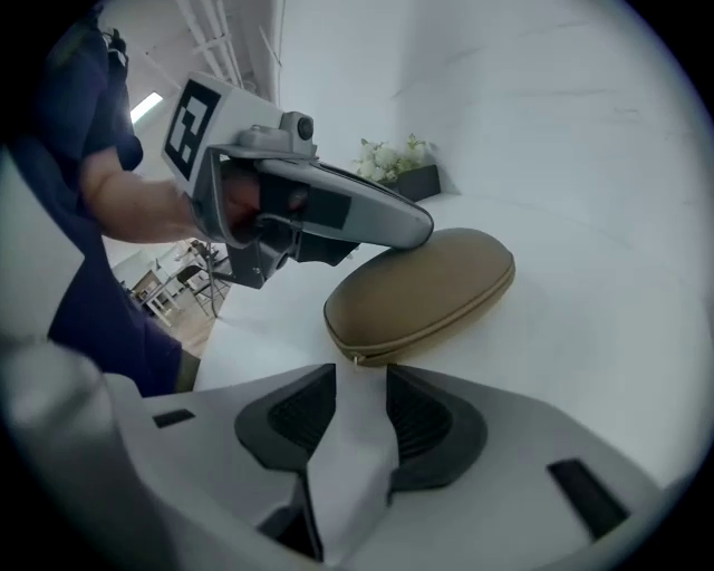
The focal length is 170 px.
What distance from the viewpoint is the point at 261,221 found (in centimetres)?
11.6

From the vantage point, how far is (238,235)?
10.6 cm

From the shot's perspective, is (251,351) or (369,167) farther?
(369,167)

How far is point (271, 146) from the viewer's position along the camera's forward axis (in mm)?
96

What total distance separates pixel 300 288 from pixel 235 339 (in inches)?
5.25

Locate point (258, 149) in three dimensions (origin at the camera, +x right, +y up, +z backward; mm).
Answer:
(-69, 91, -87)

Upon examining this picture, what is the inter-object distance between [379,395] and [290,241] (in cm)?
14.7

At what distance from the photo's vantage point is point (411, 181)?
0.39m

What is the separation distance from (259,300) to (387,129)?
25.17 inches

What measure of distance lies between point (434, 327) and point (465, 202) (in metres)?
0.38

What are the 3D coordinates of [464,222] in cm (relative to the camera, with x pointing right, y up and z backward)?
(18.9, 10.9, -26.4)

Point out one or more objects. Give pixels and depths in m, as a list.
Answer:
- case (430,293): 0.109 m

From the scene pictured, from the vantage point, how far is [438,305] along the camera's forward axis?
105 millimetres

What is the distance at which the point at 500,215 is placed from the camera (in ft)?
0.79

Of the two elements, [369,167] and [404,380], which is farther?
[369,167]

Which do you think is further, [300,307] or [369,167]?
[369,167]

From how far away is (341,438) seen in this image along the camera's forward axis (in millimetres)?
97

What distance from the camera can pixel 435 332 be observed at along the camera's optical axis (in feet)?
0.28
